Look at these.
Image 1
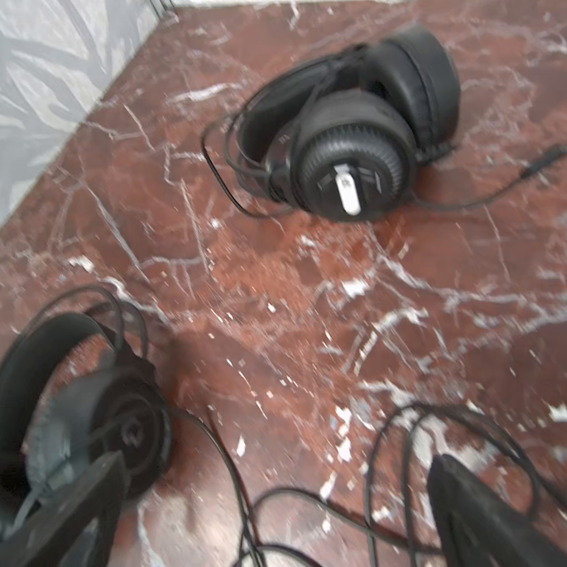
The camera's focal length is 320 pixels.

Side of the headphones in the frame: left.
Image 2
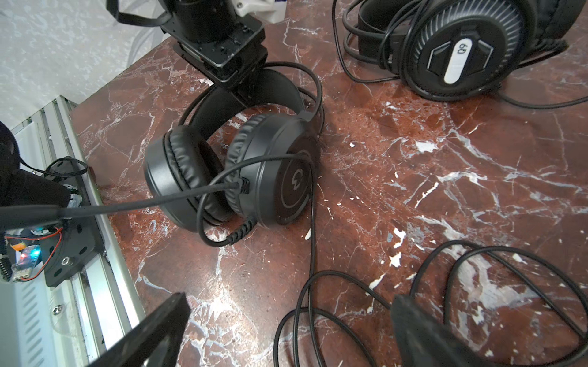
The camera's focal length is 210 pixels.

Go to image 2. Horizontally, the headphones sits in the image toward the left.
